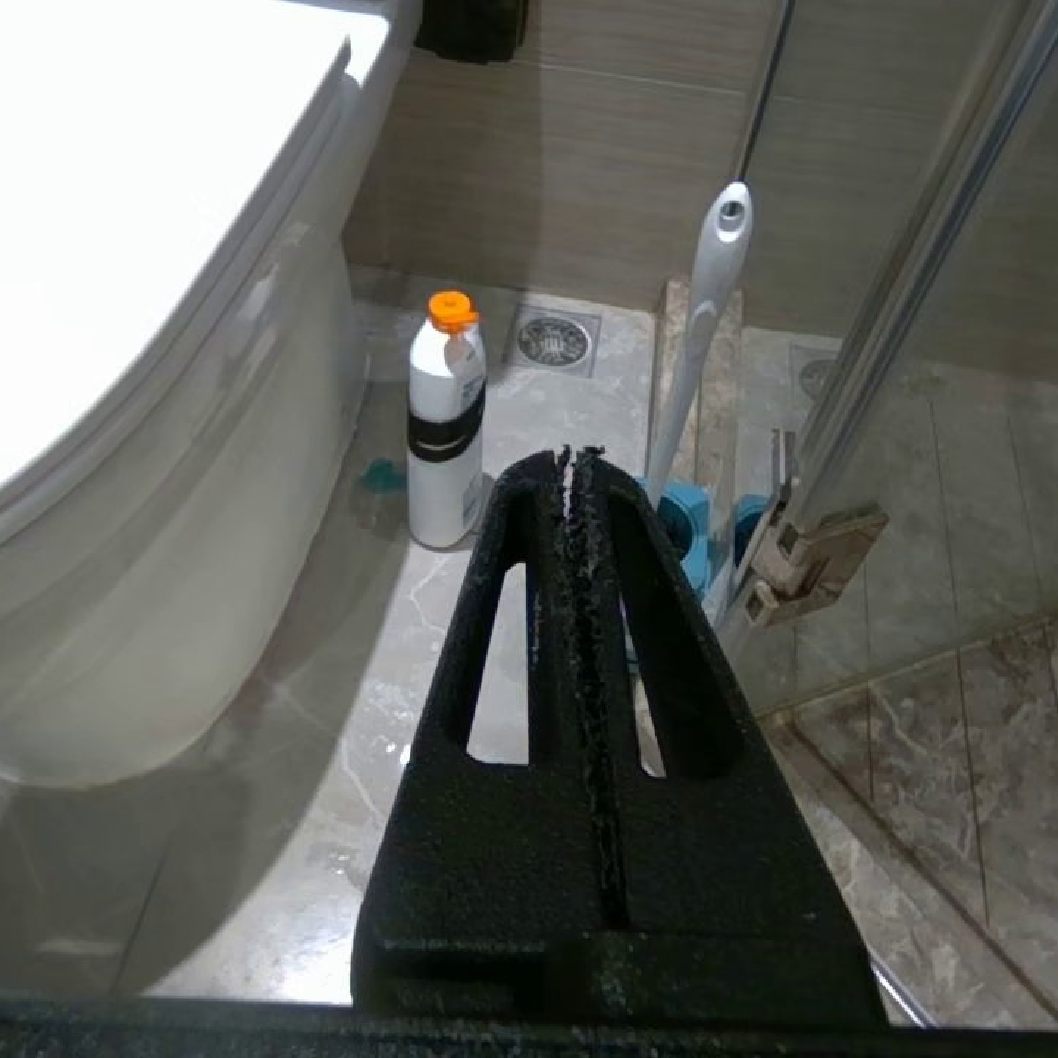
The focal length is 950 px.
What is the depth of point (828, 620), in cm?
62.3
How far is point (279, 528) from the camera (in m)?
0.752
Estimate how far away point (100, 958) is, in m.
0.643
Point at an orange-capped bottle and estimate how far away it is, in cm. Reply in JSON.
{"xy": [445, 420], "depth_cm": 73.6}
